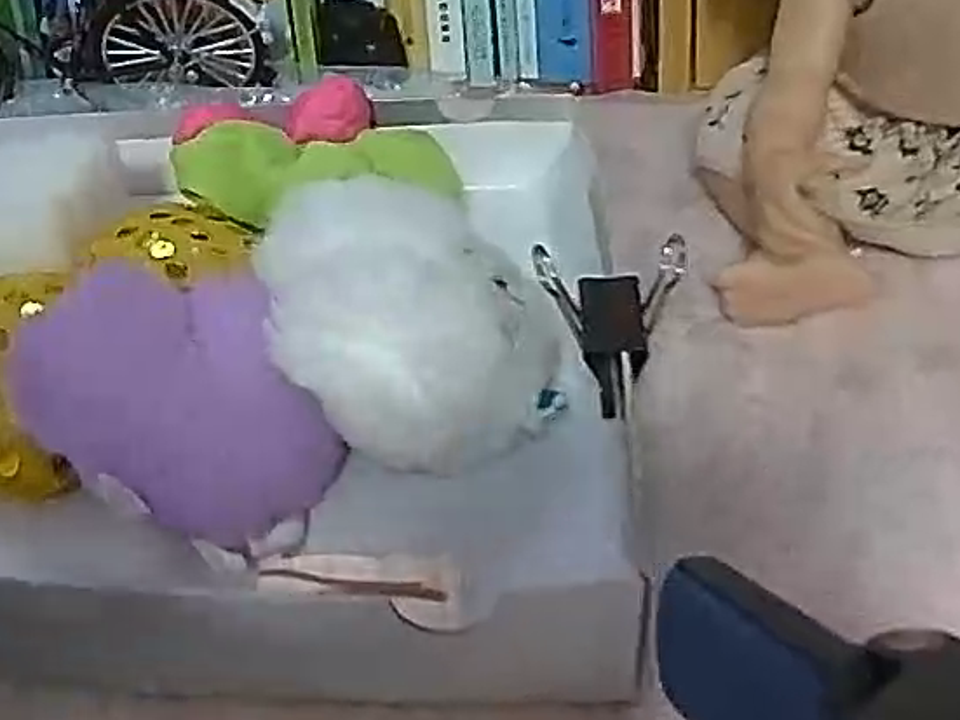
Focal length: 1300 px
In camera coordinates, the purple plush has a depth of twenty-nine centimetres.
In reality, the purple plush is eight centimetres wide.
In this image, the depth of the black binder clip at (608, 309) is roughly thirty centimetres.
